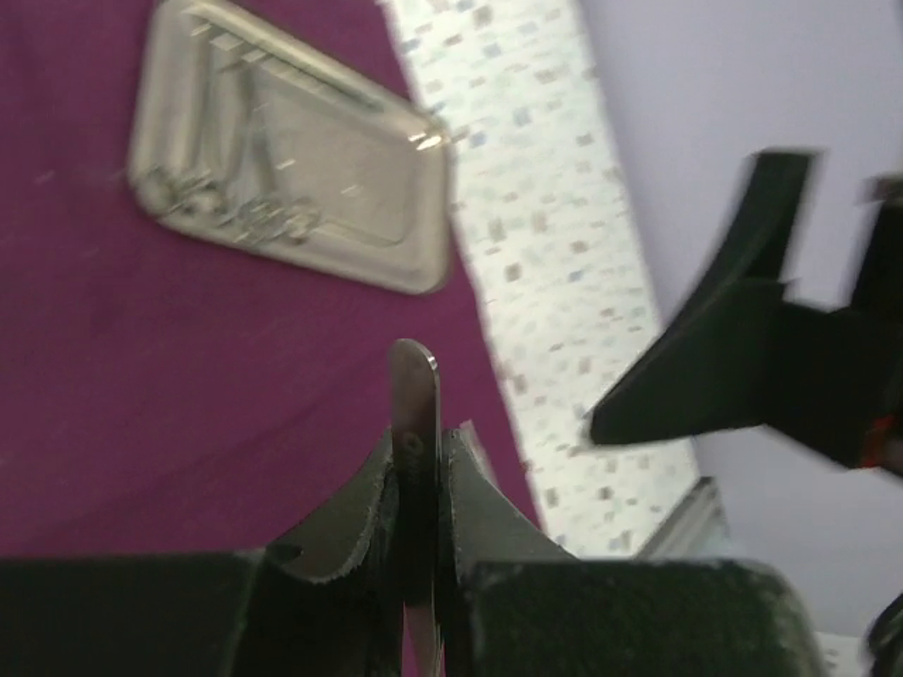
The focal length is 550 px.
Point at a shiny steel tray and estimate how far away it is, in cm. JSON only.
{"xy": [271, 154], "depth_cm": 37.8}
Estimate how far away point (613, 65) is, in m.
0.74
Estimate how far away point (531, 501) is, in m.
0.52
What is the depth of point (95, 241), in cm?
29.7
